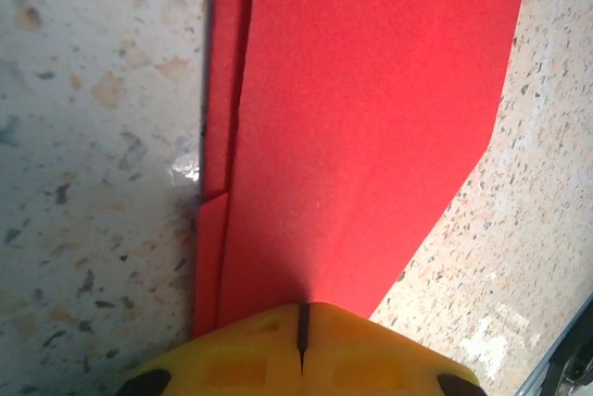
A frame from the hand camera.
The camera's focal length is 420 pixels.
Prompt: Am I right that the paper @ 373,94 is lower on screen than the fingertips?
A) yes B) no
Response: B

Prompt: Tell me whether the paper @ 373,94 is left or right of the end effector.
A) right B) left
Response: A

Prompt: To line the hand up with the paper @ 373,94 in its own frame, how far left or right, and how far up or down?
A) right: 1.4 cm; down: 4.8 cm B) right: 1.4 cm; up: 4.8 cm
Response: B

